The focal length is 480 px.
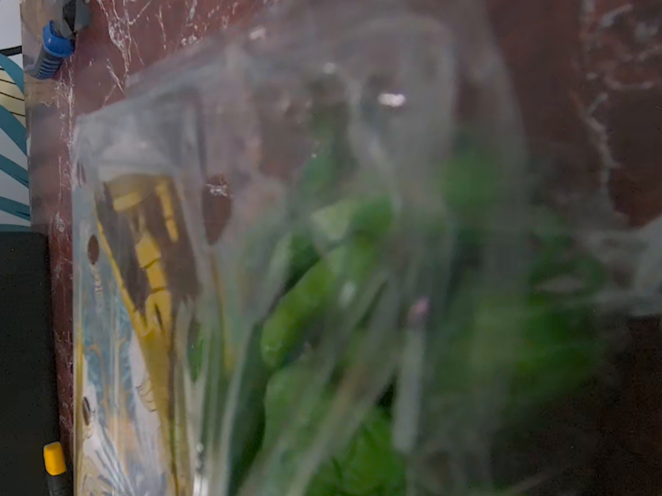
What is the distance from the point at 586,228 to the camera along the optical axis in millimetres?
113

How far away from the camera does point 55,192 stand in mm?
403

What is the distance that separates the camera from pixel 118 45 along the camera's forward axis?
0.279 metres

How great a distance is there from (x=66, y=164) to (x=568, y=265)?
38.3 cm

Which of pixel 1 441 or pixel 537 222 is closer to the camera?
pixel 537 222

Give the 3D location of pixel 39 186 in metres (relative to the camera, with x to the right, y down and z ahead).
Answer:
(-0.305, -0.065, 0.451)

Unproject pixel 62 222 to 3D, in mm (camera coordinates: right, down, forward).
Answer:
(-243, -25, 392)

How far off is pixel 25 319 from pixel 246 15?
0.376m

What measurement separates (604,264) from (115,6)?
0.287 meters

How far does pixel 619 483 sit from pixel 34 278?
468 millimetres

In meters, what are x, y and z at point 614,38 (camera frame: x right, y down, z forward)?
(0.048, -0.034, 0.111)

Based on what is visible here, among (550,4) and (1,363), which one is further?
(1,363)

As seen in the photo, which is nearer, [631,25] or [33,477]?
[631,25]

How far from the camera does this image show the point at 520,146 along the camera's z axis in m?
0.121

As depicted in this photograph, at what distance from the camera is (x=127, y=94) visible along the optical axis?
0.270 m

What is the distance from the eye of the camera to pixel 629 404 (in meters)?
0.107

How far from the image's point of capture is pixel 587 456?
11.2cm

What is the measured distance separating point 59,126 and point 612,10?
39.7cm

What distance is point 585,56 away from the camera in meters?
0.114

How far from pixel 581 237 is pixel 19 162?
628 millimetres

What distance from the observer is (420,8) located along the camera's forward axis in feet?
0.452
